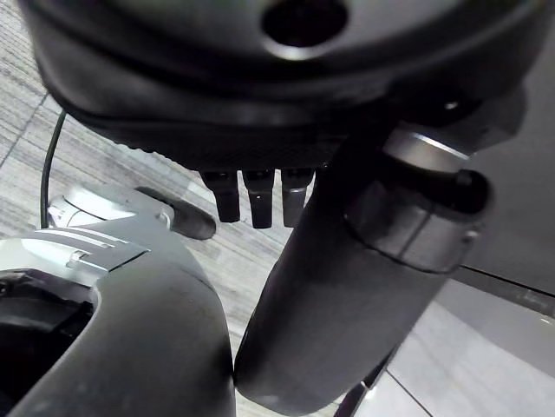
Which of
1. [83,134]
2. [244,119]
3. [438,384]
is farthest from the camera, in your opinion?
[438,384]

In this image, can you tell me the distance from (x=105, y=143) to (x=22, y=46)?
0.734 ft

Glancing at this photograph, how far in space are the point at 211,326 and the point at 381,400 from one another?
2.799 ft

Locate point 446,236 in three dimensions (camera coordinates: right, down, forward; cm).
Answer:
(2.7, 0.3, 4.6)

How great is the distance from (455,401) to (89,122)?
83.4 cm

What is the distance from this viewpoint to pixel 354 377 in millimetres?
80

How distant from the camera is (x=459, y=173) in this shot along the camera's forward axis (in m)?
0.048

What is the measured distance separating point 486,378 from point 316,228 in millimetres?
775

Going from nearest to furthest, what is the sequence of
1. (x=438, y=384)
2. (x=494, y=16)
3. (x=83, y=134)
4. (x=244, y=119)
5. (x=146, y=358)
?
(x=494, y=16), (x=244, y=119), (x=146, y=358), (x=83, y=134), (x=438, y=384)

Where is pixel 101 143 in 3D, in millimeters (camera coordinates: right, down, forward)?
(-378, -150, 526)

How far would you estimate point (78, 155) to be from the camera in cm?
52.5

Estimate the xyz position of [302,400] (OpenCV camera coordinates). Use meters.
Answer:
(0.003, 0.052, 0.076)

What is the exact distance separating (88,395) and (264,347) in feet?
0.153

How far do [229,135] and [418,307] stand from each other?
2.45 inches

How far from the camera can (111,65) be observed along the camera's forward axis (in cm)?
4.9

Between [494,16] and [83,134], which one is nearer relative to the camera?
[494,16]

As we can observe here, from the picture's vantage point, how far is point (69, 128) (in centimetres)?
51.4

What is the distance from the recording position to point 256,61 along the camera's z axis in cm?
4.7

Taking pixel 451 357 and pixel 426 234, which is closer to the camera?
pixel 426 234

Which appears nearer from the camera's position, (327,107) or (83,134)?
(327,107)

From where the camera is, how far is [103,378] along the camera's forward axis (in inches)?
2.91

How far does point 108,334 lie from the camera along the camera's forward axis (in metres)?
0.094

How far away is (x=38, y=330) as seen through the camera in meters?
0.129
